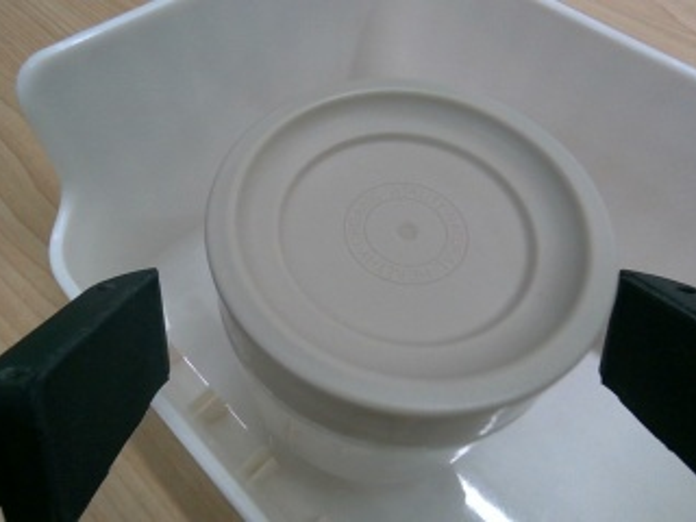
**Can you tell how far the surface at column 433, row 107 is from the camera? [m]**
0.112m

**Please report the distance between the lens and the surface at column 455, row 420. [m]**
0.077m

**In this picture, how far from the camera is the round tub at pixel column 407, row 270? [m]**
0.093m

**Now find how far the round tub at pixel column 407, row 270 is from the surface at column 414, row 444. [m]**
0.032m

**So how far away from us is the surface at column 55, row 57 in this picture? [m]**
0.111m

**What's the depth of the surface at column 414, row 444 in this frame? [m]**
0.083m

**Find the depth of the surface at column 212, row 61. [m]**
0.147m

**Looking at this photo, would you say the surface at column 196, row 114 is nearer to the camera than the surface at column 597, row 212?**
no

